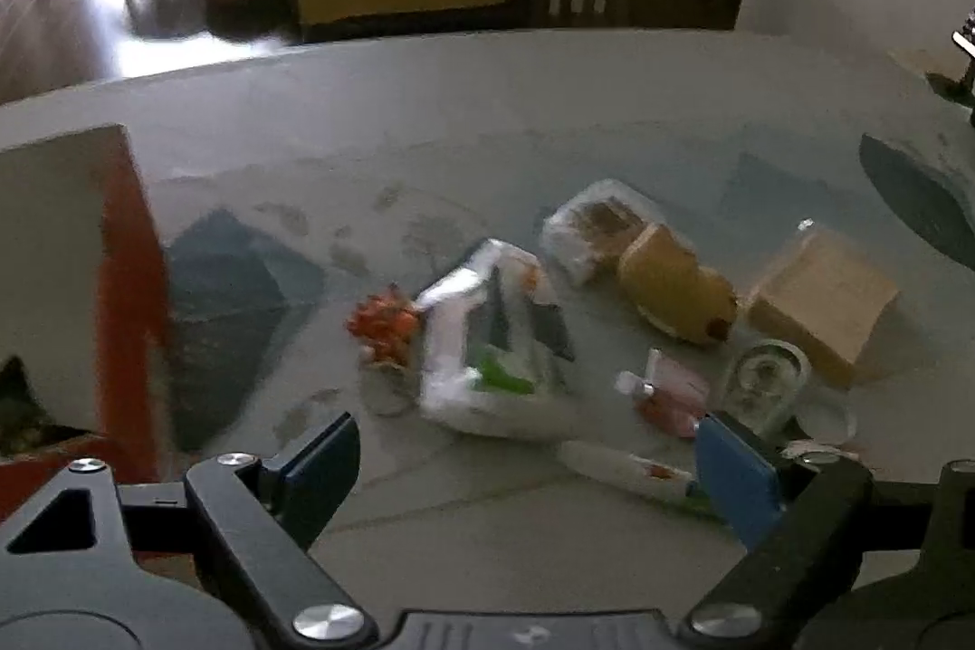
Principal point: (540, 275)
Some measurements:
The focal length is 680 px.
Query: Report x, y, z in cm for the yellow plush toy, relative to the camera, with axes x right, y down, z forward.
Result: (8.4, 1.9, 37.2)
